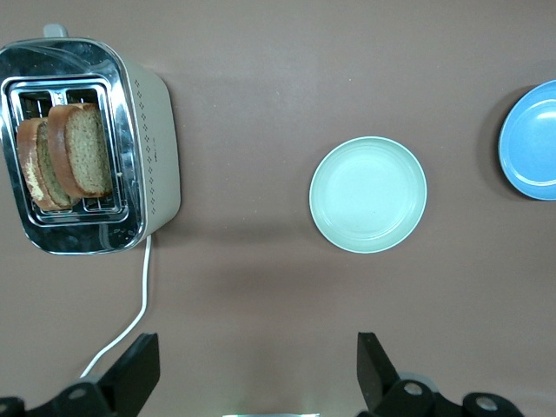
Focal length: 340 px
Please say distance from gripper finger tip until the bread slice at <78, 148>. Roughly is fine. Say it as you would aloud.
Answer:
thirty-two centimetres
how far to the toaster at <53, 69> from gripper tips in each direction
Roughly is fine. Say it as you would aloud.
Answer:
left twenty-four centimetres, then up twenty centimetres, then forward twenty-two centimetres
